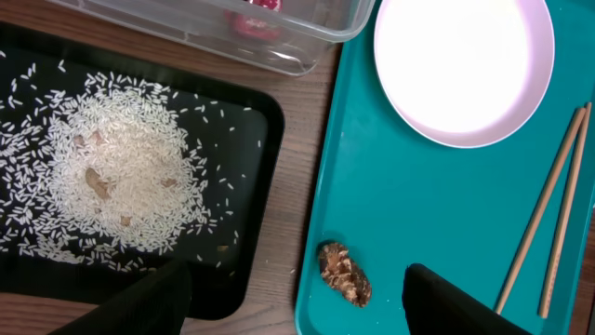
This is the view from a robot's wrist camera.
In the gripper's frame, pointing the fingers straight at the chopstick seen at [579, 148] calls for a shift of 307 mm to the right and 52 mm down.
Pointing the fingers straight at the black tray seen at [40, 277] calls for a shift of 211 mm to the left and 116 mm down.
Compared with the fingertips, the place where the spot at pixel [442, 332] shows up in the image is lower.
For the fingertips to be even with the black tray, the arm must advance 109 mm.
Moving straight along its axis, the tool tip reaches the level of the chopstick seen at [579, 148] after 233 mm.
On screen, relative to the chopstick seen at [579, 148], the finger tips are lower.
